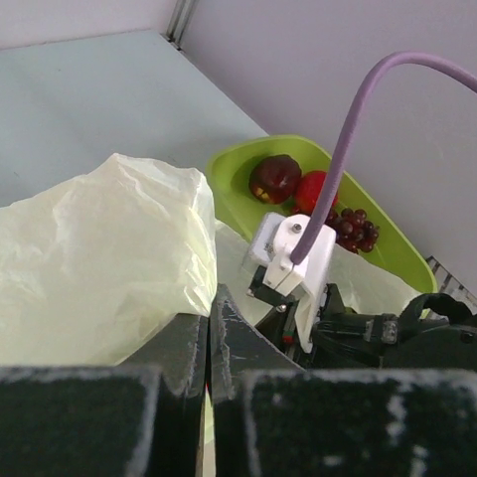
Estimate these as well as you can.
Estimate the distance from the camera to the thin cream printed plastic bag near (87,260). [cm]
Estimated at 16.1 cm.
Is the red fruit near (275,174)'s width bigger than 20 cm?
no
